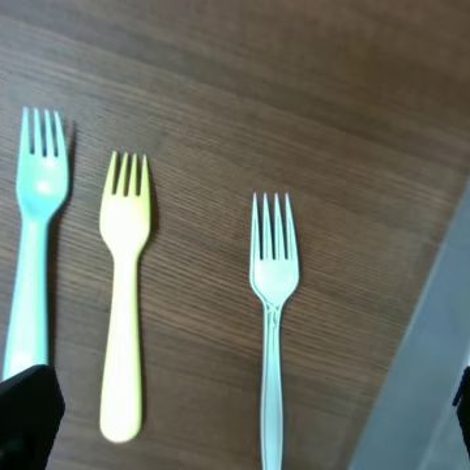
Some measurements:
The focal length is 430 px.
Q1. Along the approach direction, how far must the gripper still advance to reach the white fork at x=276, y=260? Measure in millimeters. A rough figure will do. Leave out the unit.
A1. 140

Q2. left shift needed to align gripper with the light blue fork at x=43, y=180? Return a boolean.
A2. True

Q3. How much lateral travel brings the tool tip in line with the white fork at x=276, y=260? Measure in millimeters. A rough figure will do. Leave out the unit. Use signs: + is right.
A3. 8

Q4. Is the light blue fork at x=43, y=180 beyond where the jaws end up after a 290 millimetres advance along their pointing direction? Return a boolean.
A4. False

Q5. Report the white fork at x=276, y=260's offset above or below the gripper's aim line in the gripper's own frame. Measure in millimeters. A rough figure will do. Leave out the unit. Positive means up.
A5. -46

